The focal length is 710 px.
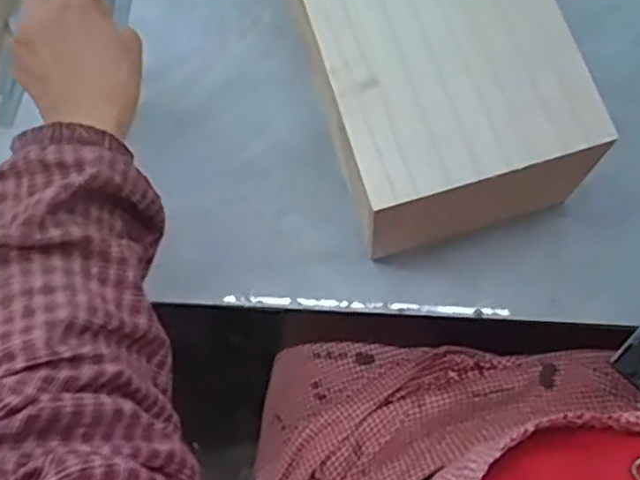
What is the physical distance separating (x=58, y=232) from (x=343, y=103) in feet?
0.570

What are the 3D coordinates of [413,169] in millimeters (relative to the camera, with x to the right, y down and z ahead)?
(55, -41, 410)

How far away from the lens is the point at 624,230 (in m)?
0.525

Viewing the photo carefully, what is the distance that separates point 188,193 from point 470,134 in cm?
23.1

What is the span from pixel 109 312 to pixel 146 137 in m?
0.227

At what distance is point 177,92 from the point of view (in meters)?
0.562

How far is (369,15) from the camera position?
0.438 m

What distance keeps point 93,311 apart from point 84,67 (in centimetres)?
14.9

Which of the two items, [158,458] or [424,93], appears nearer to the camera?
[158,458]

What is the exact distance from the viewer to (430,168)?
0.410 meters

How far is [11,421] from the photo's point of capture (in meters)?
0.292

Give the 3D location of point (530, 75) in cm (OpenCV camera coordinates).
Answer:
(12.9, -10.1, 41.8)

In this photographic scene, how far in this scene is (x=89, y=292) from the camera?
1.153 ft

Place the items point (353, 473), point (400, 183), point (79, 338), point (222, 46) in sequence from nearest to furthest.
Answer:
point (79, 338) < point (400, 183) < point (353, 473) < point (222, 46)

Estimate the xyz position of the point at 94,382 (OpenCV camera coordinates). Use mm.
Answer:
(-98, 62, 326)

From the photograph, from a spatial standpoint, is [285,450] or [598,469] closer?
[598,469]

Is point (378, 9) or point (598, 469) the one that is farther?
point (378, 9)

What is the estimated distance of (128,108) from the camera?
1.366 ft

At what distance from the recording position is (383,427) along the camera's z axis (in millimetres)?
528

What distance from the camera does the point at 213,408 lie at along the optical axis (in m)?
1.102

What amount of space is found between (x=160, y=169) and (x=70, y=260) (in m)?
0.198

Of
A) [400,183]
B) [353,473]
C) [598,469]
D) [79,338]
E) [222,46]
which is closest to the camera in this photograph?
[598,469]

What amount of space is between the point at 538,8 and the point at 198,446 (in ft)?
3.015
